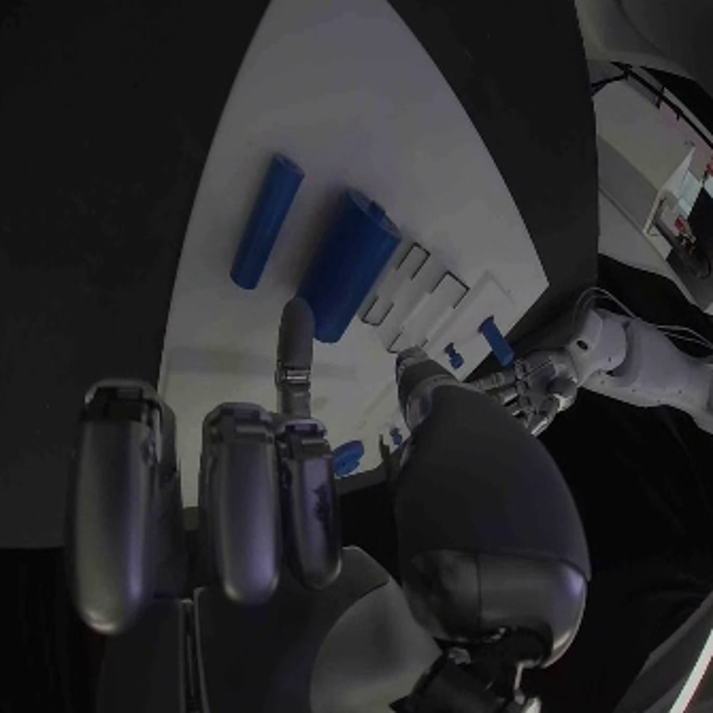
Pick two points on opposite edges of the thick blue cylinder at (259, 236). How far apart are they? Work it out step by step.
Real span ≈ 5.0 cm
Endpoints: (240, 286), (290, 160)
Apparent span = sqrt((290 - 240)^2 + (286 - 160)^2) = 136 px
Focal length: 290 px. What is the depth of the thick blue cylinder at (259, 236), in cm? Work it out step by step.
Depth = focal length * real span / apparent span = 290 * 5.0 / 136 = 10.7 cm
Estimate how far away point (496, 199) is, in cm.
17.8
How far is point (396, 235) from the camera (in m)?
0.127
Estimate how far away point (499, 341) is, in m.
0.269
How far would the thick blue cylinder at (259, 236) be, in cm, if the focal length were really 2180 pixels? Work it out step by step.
Depth = focal length * real span / apparent span = 2180 * 5.0 / 136 = 80.1 cm
